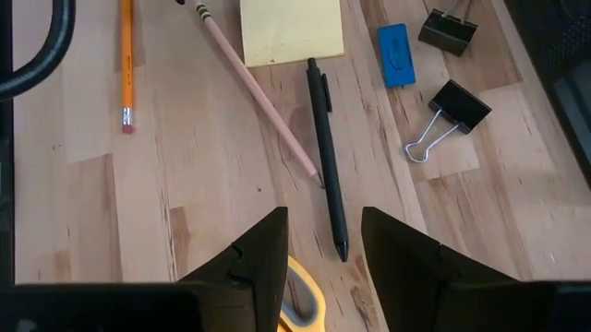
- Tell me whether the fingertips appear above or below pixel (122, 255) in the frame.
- above
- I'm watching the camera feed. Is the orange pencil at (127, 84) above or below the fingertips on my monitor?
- above
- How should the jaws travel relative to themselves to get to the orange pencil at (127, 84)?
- 15.4 cm left; 3.3 cm up; 15.8 cm forward
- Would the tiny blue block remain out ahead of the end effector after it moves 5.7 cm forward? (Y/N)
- Y
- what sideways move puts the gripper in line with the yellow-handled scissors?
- 1.3 cm left
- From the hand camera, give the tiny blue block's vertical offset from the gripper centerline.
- 6.9 cm up
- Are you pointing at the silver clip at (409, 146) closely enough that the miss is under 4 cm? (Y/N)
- N
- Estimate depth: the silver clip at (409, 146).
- 20.3 cm
